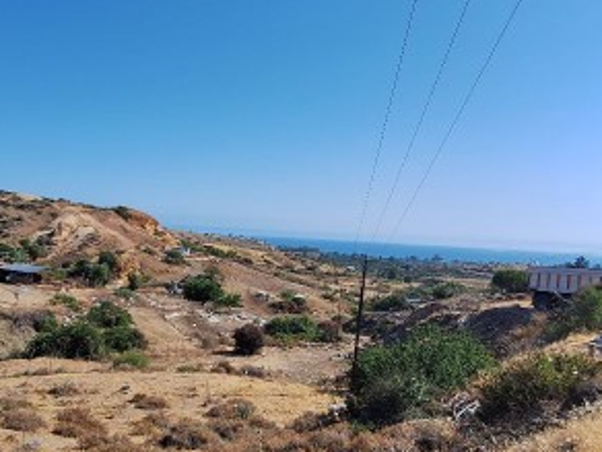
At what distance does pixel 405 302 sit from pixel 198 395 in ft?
161

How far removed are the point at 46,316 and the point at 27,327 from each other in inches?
72.3

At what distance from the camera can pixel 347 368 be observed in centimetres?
3512

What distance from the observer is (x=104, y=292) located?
53.9 metres

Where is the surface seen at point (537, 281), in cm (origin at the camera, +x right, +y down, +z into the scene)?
(1467, 384, 4057)

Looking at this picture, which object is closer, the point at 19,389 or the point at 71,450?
the point at 71,450

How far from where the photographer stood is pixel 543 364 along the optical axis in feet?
39.9

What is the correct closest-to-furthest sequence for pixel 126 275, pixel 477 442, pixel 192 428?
pixel 477 442 < pixel 192 428 < pixel 126 275

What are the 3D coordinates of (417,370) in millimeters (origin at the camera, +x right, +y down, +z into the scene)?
(3317, 4342, 18007)

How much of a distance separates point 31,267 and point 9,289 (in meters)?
6.12

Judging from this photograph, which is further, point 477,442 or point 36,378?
point 36,378

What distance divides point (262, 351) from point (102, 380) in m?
17.9

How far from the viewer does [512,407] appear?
38.2ft

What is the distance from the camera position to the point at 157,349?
39.0m

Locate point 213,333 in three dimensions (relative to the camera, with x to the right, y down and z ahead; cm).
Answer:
(-716, 872, 4693)

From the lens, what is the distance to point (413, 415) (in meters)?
14.8

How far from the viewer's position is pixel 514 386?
11930 millimetres

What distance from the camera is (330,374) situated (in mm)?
34386

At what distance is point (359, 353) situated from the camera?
2800 cm

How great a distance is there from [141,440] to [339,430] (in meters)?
5.08

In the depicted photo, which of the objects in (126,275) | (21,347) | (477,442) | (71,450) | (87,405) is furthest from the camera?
(126,275)

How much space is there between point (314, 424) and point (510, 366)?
6249mm
